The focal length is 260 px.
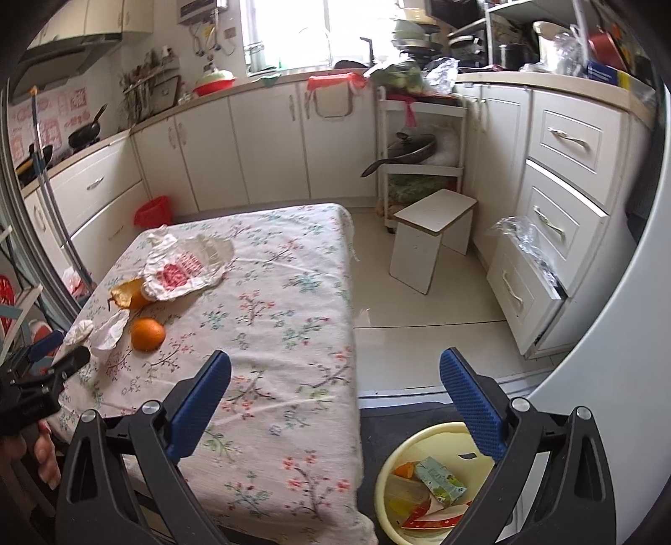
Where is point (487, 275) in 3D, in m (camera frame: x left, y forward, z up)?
(-0.529, 0.785, 0.020)

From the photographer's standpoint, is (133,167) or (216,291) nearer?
(216,291)

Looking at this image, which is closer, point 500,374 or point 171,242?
point 171,242

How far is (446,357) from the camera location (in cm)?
10.4

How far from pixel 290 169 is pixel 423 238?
0.848 meters

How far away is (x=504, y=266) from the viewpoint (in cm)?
66.9

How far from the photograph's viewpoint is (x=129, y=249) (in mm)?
456

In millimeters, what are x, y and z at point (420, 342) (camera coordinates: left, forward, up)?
(-258, 738, -186)

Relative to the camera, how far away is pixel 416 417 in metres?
0.556

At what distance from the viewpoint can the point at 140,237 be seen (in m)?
0.492

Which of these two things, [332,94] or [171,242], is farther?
[332,94]

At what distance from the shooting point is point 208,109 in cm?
101.9

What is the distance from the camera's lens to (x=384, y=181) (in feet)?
3.472

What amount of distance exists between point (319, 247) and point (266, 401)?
0.794 ft

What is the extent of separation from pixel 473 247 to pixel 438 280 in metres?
0.263

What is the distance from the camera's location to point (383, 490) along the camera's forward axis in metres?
0.261

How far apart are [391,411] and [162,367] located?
21.02 inches

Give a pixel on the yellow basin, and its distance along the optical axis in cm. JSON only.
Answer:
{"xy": [436, 481], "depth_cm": 37.5}
